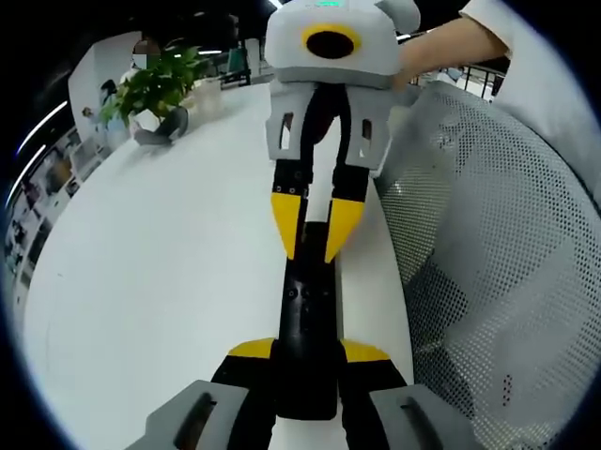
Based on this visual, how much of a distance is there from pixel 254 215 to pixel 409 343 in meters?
0.187

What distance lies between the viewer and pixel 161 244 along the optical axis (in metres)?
0.180

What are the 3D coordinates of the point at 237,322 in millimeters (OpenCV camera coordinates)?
(-55, 60, 134)

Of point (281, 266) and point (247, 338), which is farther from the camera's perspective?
point (281, 266)

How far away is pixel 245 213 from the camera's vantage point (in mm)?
204

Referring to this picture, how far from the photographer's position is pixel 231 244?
0.588 ft

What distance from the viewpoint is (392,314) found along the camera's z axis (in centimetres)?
13.4

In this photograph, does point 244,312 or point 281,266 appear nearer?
point 244,312

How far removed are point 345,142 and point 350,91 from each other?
0.125 feet

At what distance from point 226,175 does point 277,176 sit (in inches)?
6.71

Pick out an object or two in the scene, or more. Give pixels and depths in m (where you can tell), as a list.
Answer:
- white table (160, 281): 0.152 m
- mesh chair (487, 263)
- black remote (307, 328): 0.122 m

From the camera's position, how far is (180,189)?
24.0 cm

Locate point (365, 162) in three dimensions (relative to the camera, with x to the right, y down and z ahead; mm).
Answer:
(35, -51, 115)

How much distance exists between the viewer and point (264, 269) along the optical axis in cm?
16.2

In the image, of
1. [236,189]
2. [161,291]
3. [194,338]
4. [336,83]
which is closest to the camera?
[336,83]

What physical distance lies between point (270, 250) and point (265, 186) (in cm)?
9.9

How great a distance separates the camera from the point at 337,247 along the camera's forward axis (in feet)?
0.443

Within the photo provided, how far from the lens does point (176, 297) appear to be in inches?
5.64
